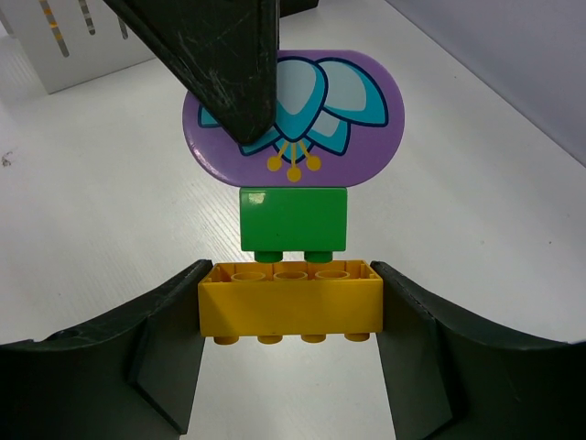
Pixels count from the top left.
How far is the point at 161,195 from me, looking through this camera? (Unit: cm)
approx. 34.0 centimetres
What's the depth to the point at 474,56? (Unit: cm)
approx. 53.1 centimetres
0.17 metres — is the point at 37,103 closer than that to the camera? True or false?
false
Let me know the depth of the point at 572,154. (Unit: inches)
approx. 19.0 inches
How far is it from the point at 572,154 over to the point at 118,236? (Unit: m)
approx. 0.568 metres
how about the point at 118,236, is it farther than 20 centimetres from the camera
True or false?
true
